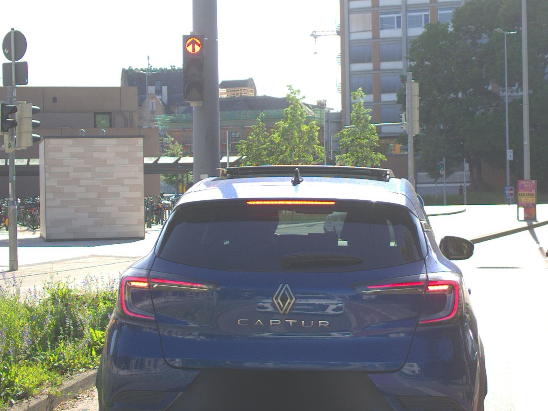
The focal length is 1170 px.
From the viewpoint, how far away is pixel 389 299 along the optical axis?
5.02 m

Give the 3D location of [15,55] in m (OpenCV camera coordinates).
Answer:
(-4.98, -2.88, 22.66)

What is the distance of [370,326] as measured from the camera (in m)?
4.96

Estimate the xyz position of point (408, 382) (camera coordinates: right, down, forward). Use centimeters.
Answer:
(56, 74, 491)

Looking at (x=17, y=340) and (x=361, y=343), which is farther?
(x=17, y=340)

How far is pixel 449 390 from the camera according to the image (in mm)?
4939

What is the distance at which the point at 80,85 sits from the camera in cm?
6985

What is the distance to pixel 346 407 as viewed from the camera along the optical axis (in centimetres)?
496

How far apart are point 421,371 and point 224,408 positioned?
0.84 m

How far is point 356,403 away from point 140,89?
2619 inches

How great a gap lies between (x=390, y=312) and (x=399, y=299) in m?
0.07

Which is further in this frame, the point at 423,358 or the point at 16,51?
the point at 16,51

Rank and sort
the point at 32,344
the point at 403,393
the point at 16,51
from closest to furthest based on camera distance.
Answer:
1. the point at 403,393
2. the point at 32,344
3. the point at 16,51

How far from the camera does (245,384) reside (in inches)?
196

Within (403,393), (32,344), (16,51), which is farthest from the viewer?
(16,51)

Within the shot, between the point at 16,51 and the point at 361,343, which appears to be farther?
the point at 16,51

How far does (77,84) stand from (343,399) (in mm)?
66195

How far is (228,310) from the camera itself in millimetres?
5004

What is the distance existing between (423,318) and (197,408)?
1037 millimetres

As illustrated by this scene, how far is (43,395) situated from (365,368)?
137 inches

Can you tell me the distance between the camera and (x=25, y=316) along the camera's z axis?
34.2 feet

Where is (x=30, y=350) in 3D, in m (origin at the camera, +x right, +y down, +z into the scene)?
(-1.59, 0.95, 7.71)

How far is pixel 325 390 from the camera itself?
16.4 feet
